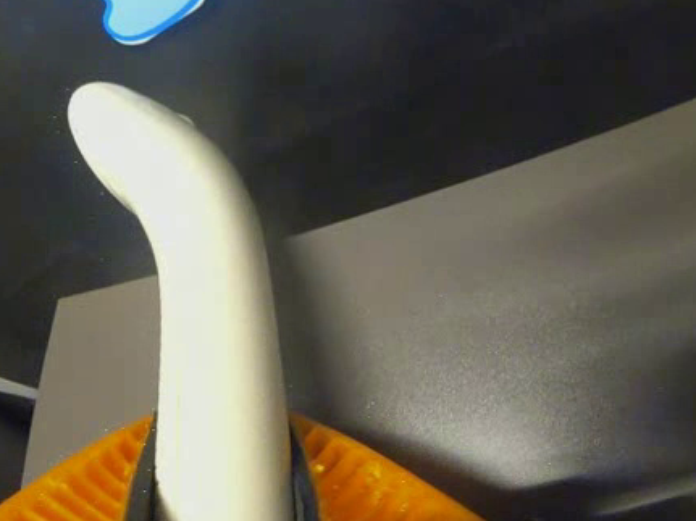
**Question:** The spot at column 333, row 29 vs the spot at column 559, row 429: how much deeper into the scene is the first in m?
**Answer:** 0.256 meters

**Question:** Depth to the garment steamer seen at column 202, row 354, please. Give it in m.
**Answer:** 0.126 meters

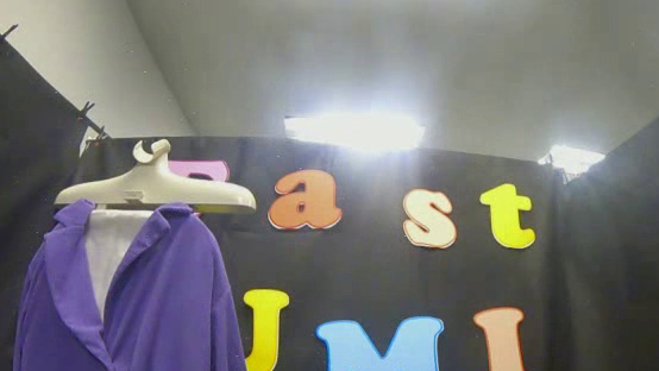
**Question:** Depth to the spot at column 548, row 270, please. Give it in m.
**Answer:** 1.049 meters

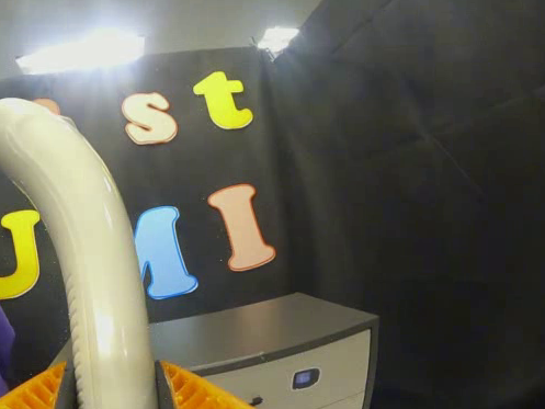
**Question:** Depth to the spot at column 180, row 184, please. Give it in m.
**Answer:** 1.096 meters

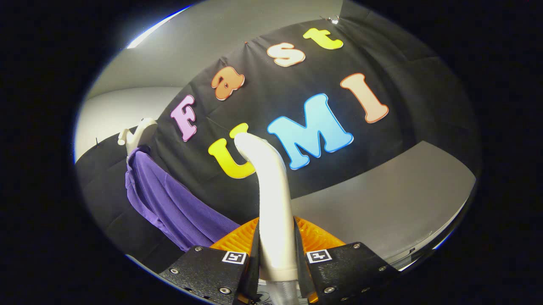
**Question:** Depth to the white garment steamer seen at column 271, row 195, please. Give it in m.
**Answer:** 0.126 meters

